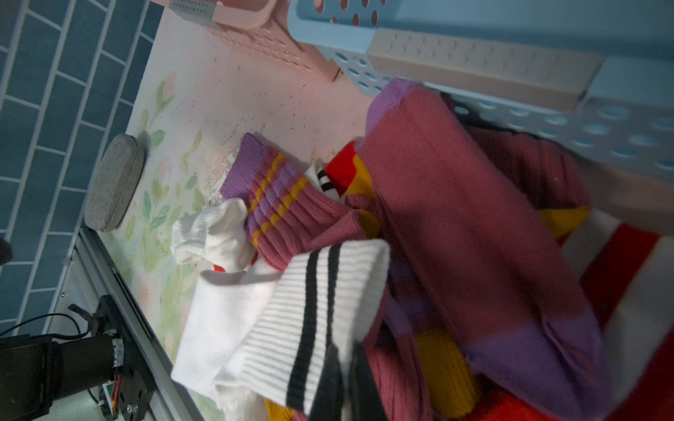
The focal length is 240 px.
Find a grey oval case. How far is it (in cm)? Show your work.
Position in the image: (112, 182)
Edge pixels: (94, 229), (133, 136)
Span in the image = sqrt((133 - 94)^2 + (229 - 136)^2) = 101 px
Real span ≈ 16.5 cm
Distance = focal length * real span / span in the image = 240 * 16.5 / 101 = 39.2 cm
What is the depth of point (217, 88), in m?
0.316
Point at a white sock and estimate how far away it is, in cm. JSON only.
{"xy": [320, 299], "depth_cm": 11.2}
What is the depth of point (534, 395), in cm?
10.0
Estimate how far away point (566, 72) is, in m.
0.072
